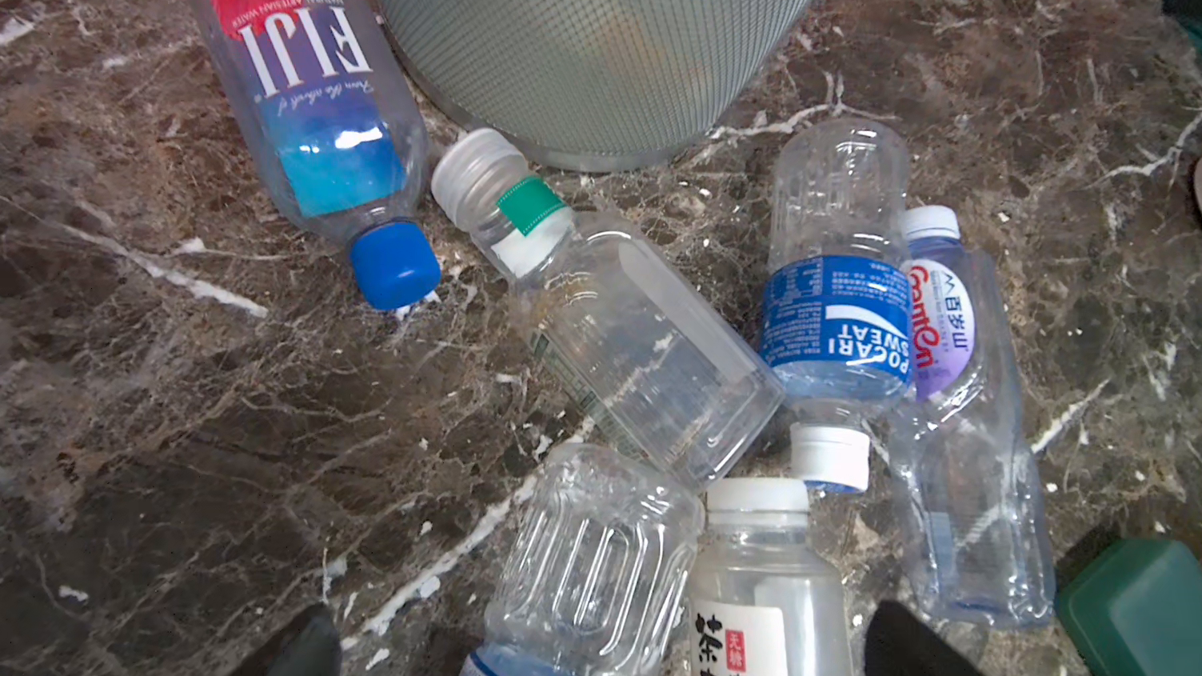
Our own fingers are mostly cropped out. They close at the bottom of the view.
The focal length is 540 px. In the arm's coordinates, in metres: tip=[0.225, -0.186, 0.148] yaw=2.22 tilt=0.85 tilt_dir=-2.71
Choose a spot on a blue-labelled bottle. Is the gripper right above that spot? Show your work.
Blue-labelled bottle: pixel (551, 658)
Going straight down, the gripper lands at: (523, 588)
Offset right in the picture ≈ 0.010 m
Offset up in the picture ≈ -0.020 m
Picture right, in the arm's axes = (cos(yaw), sin(yaw)) = (cos(2.22), sin(2.22)) = (-0.605, 0.797)
Picture up, in the arm's axes = (-sin(yaw), cos(yaw)) = (-0.797, -0.605)
Move = offset right × picture right + offset up × picture up = 0.010 × (-0.605, 0.797) + (-0.020) × (-0.797, -0.605) = (0.010, 0.020) m
Target = tip + move = (0.225, -0.186) + (0.010, 0.020) = (0.235, -0.166) m
Distance to move = √(0.010² + 0.020²) = 0.022 m
Lined up (within 0.02 m)? 0.022 ≥ 0.02, so no
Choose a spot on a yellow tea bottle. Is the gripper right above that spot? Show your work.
Yellow tea bottle: pixel (759, 658)
Going straight down, the gripper lands at: (523, 588)
Offset right in the picture ≈ 0.079 m
Offset up in the picture ≈ -0.021 m
Picture right, in the arm's axes = (cos(yaw), sin(yaw)) = (cos(2.22), sin(2.22)) = (-0.605, 0.797)
Picture up, in the arm's axes = (-sin(yaw), cos(yaw)) = (-0.797, -0.605)
Move = offset right × picture right + offset up × picture up = 0.079 × (-0.605, 0.797) + (-0.021) × (-0.797, -0.605) = (-0.031, 0.076) m
Target = tip + move = (0.225, -0.186) + (-0.031, 0.076) = (0.194, -0.110) m
Distance to move = √((-0.031)² + 0.076²) = 0.082 m
Lined up (within 0.02 m)? 0.082 ≥ 0.02, so no
